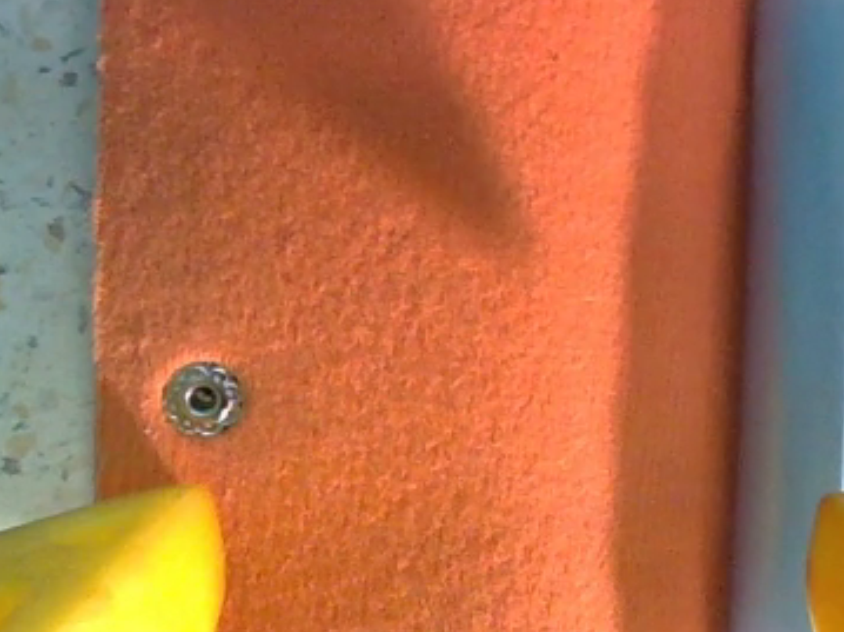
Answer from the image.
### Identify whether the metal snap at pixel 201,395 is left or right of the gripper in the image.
Left

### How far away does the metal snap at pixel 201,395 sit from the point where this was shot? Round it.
4 in

